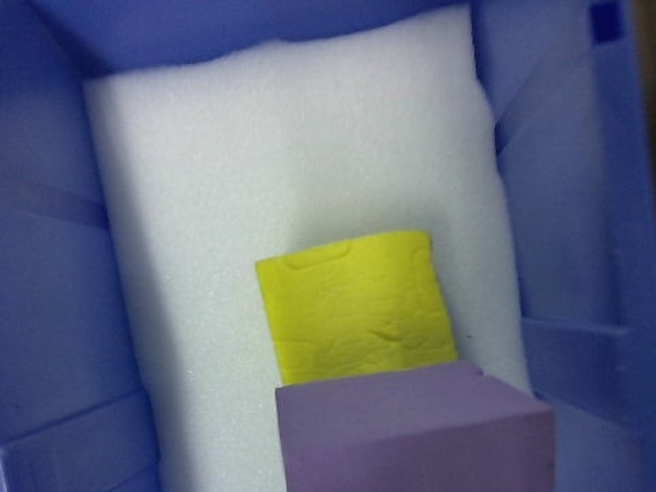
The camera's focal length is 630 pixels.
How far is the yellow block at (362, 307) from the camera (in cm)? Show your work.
Actual size ≈ 6.0 cm
Edges: (269, 327), (441, 291)
Size in the image = √((441 - 269)² + (327 - 291)²) = 176 px
Depth = focal length · actual size / size in the image = 630 · 6.0 / 176 = 21.5 cm
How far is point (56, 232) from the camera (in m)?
0.232
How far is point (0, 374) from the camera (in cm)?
18.8
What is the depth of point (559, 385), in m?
0.233
